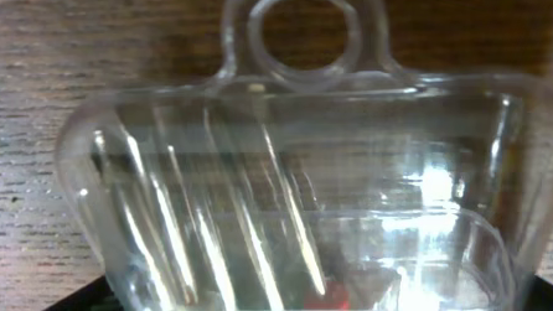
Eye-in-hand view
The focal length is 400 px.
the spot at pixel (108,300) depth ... 83 mm
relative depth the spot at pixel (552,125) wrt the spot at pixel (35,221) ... -28 mm
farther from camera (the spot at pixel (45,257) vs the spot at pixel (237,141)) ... The spot at pixel (45,257)
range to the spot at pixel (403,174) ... 72 mm
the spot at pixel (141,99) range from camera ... 71 mm
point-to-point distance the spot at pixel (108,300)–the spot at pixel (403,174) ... 62 mm
